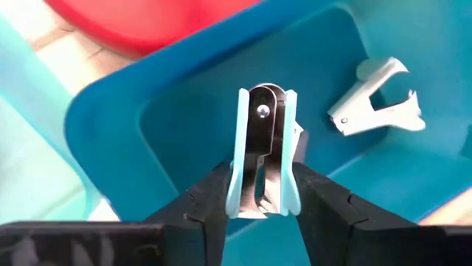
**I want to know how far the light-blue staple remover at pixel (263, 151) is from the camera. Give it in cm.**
9.4

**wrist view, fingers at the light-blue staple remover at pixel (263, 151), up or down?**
up

